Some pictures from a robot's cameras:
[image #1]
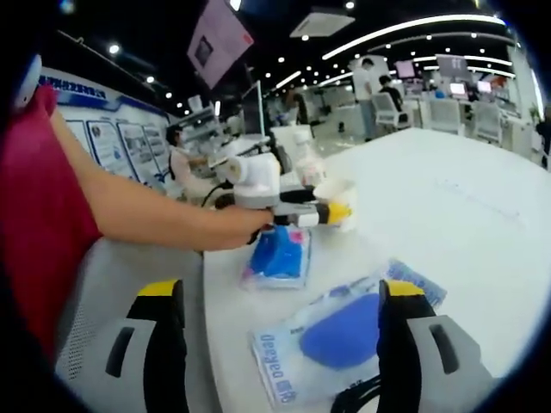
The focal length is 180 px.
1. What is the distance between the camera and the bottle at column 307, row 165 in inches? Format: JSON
{"result_in": 13.8}
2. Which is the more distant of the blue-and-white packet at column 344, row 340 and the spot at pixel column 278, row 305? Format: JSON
{"result": "spot at pixel column 278, row 305"}
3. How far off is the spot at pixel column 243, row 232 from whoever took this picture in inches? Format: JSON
{"result_in": 10.2}
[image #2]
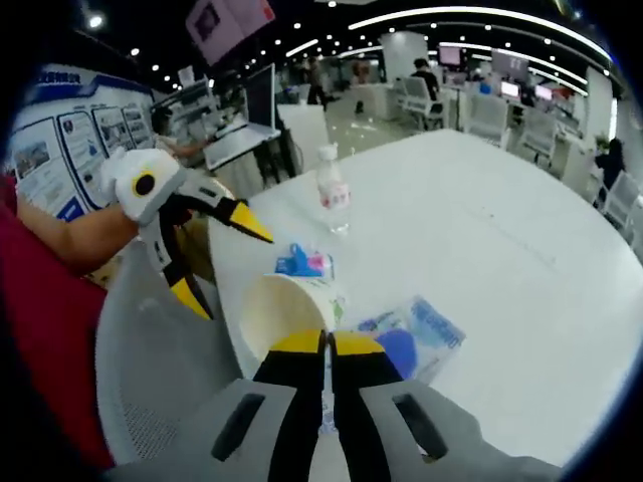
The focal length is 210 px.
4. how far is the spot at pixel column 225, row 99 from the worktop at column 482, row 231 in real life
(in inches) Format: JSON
{"result_in": 194.0}
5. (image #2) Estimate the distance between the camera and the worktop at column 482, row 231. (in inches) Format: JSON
{"result_in": 14.5}
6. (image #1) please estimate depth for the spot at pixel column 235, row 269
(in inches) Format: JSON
{"result_in": 12.5}
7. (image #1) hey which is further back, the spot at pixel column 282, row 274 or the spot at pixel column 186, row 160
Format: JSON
{"result": "spot at pixel column 186, row 160"}
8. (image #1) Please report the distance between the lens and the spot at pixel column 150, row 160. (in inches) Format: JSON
{"result_in": 102.8}
